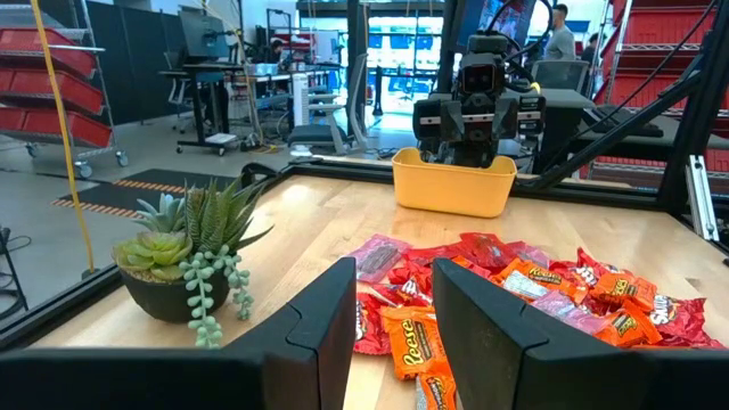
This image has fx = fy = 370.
distance camera the orange wrapper at 408,322
Answer in a sentence.
The camera is 314 mm from the orange wrapper at 408,322.
Quick one: lateral offset from the jaws to the orange wrapper at 408,322? Tell me briefly.
For the orange wrapper at 408,322: 24 mm to the right.
How far vertically does the orange wrapper at 408,322 sit from the gripper's forward line, in the gripper's own frame? Tell me briefly.
Around 143 mm down, I think.
